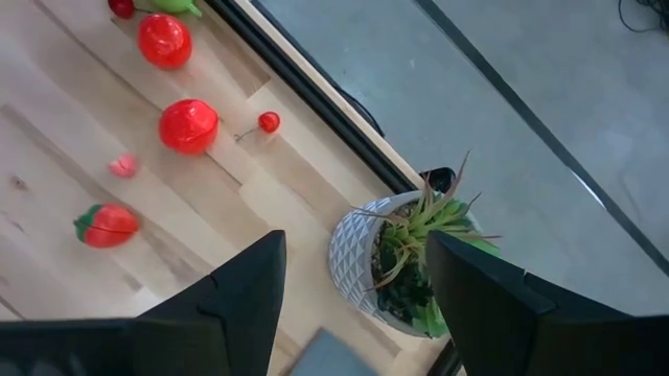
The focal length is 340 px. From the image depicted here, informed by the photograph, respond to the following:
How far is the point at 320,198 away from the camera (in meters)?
0.416

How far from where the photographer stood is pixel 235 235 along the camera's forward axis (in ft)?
1.253

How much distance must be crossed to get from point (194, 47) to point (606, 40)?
7.691 ft

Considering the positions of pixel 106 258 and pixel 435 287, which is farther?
pixel 106 258

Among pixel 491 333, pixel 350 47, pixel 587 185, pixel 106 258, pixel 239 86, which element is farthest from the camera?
pixel 587 185

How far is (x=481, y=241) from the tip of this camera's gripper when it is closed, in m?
0.211

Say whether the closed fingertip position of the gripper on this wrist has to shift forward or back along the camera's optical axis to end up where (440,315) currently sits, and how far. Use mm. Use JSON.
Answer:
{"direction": "forward", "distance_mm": 158}

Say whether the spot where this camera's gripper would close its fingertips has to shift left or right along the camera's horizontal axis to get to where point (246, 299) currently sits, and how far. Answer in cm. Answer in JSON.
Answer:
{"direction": "left", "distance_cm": 2.7}

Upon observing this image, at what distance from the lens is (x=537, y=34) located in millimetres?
1755

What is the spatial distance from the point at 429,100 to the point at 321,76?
116.2 cm

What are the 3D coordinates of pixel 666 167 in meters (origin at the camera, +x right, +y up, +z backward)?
(1.845, 0.102, -1.861)

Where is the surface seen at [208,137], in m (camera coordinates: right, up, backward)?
(-0.127, 0.050, -0.348)

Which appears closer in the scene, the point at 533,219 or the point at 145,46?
the point at 145,46

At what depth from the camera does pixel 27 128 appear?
0.337 meters

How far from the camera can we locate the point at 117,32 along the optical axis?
0.374 metres

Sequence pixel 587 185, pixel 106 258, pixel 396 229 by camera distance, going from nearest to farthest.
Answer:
1. pixel 396 229
2. pixel 106 258
3. pixel 587 185

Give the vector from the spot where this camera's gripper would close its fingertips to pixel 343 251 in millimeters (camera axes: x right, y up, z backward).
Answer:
(1, -47, -235)

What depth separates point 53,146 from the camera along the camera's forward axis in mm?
342

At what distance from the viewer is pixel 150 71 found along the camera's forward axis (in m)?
0.378

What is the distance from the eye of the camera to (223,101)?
397 mm

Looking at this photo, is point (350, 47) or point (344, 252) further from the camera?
point (350, 47)

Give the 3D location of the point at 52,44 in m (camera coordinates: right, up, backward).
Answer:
(-0.294, 0.149, -0.354)

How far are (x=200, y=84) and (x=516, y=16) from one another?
74.39 inches

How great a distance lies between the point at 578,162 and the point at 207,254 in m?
1.941

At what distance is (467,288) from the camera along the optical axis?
8.2 cm

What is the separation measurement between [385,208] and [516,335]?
243 mm

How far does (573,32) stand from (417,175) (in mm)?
1996
